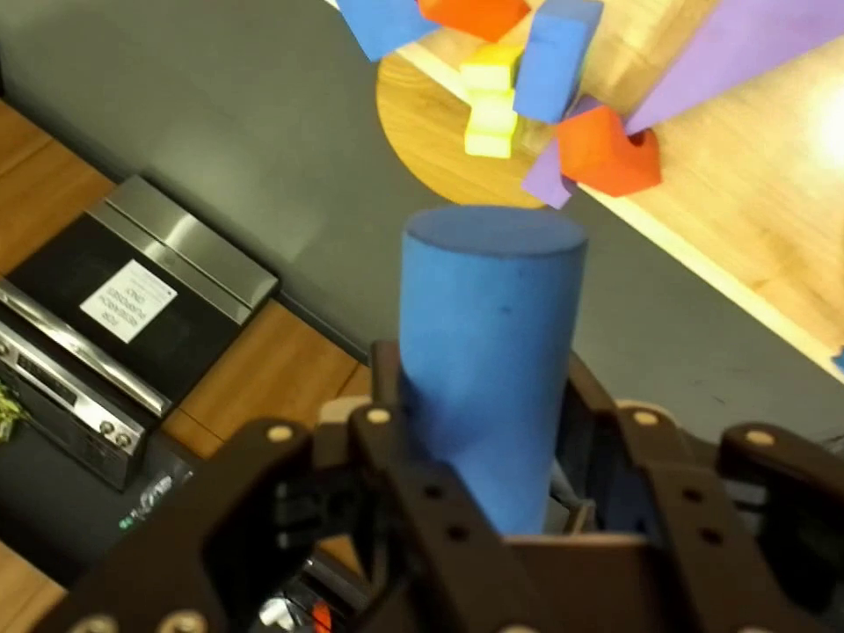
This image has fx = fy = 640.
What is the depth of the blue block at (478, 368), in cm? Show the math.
Physical size: about 3.6 cm
Opposite edges: (401, 361), (565, 376)
Size in pixels = sqrt((565 - 401)^2 + (376 - 361)^2) = 165 px
Distance = focal length * physical size / size in pixels = 640 * 3.6 / 165 = 14.0 cm
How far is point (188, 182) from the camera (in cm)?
262.0
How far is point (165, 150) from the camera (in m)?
2.541
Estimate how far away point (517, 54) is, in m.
0.466
